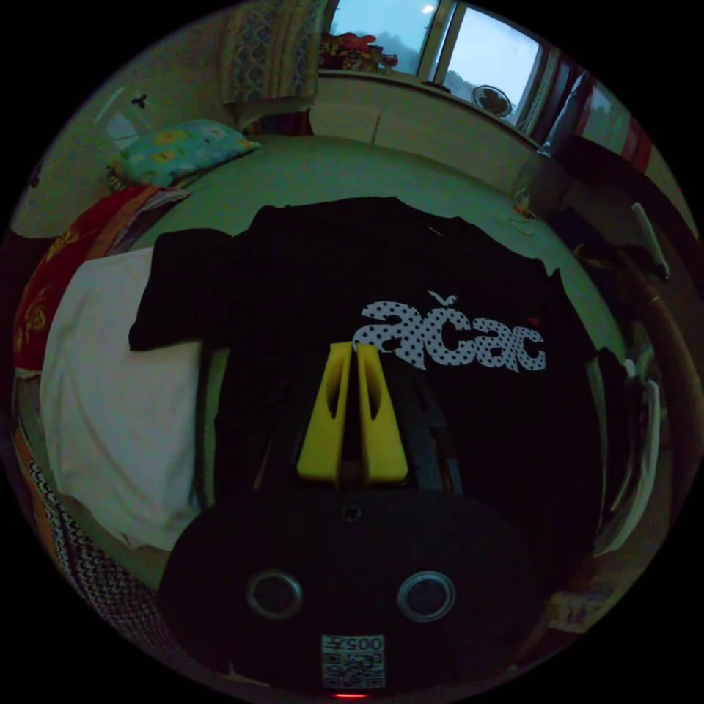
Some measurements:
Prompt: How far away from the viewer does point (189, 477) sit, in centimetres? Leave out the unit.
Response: 16.7

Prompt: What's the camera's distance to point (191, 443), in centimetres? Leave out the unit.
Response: 18.3

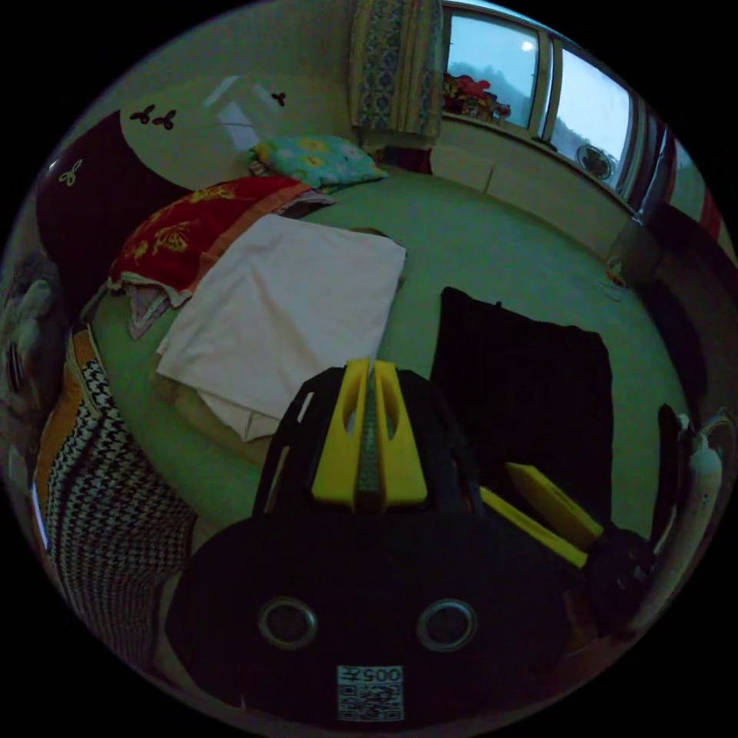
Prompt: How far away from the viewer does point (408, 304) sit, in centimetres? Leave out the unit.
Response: 45.0

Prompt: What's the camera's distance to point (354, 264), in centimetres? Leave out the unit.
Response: 40.0

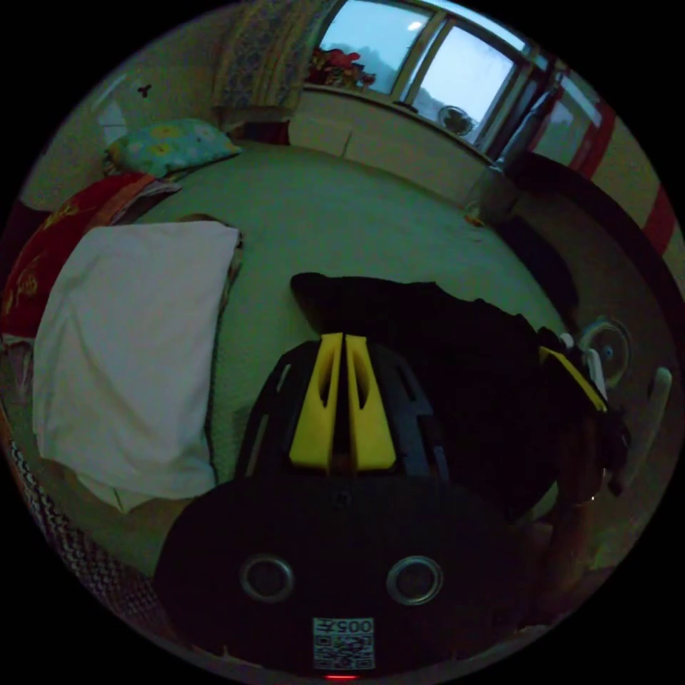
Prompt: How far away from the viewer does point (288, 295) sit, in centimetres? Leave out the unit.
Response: 35.5

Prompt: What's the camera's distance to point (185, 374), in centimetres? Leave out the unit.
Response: 19.9

